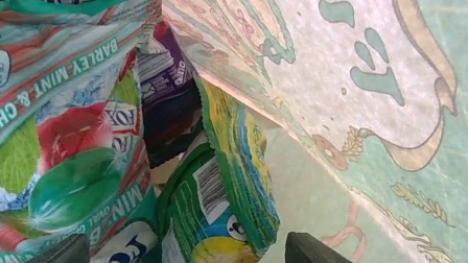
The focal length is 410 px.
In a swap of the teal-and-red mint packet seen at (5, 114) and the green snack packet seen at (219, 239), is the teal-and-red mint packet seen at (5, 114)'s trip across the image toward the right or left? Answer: right
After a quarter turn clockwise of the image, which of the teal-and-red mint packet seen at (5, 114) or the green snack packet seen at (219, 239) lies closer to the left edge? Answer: the green snack packet
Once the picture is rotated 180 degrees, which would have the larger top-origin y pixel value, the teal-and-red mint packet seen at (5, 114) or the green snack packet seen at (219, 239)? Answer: the teal-and-red mint packet
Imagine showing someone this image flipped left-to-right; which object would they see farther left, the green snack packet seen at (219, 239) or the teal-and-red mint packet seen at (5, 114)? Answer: the green snack packet
